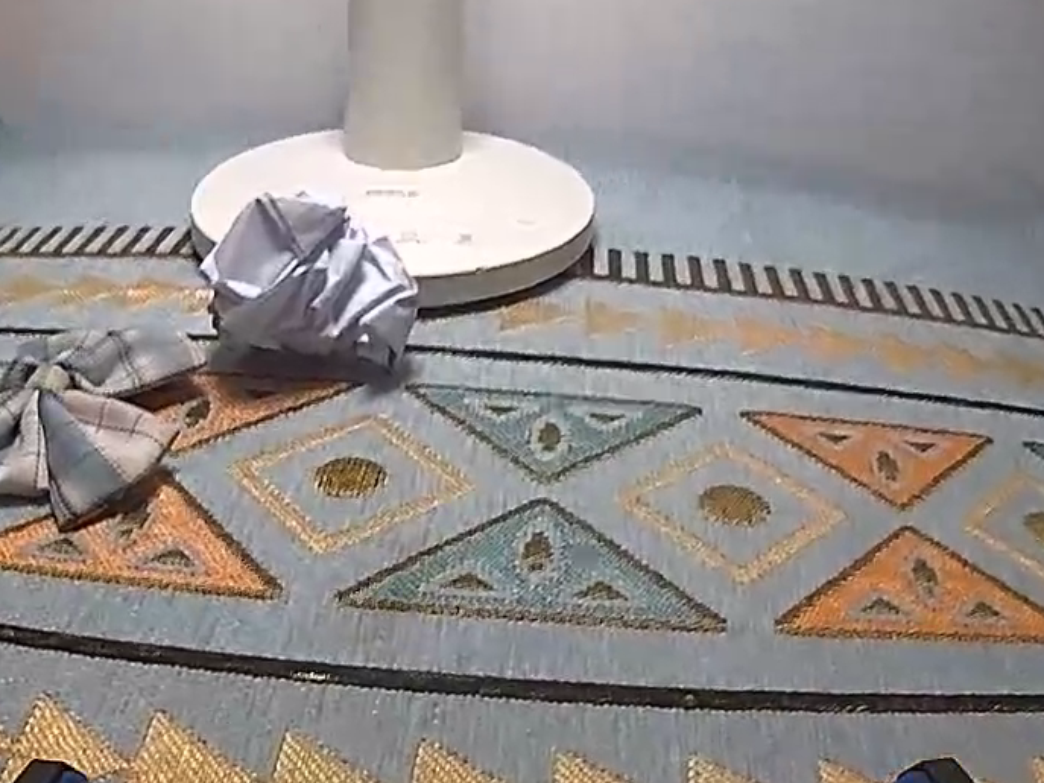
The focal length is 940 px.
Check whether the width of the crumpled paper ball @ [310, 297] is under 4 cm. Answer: Nope
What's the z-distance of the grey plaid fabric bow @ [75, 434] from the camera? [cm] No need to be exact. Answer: 22 cm
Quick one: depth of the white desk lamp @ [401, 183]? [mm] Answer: 353 mm
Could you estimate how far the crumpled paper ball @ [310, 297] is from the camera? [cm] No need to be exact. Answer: 25 cm
